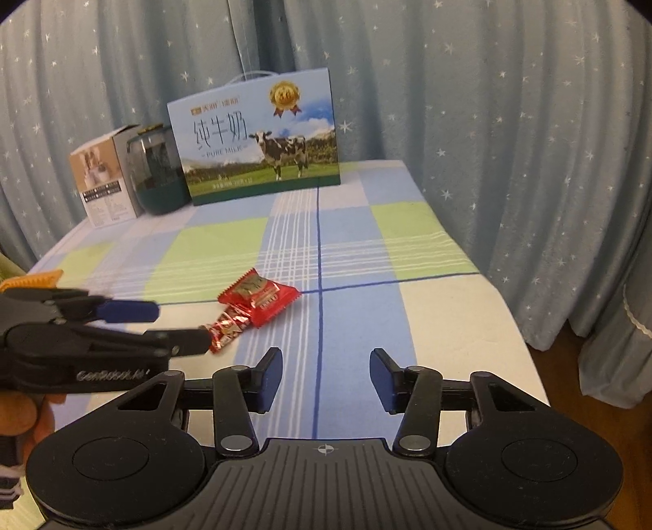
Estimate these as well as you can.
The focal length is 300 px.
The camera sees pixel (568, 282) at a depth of 79 cm.
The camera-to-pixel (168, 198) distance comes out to 50 cm.
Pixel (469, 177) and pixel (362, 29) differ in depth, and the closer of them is pixel (362, 29).
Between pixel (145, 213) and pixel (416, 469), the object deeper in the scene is pixel (145, 213).
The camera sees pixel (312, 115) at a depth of 43 cm.
